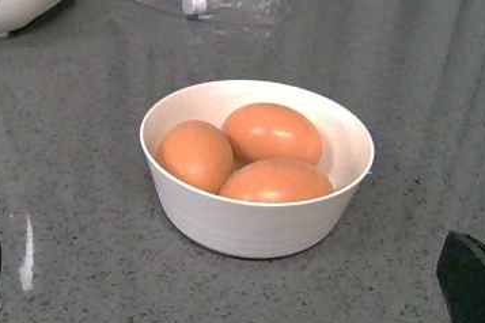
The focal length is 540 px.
The white bowl at (242, 228) and the topmost egg at (264, 129): distance, in centimeters? Digits only. -> 7
The white bowl at (242, 228) width, in centimeters? Digits only. -> 10
Do you think the topmost egg at (264, 129) or the white bowl at (242, 228) is closer to the camera? -> white bowl
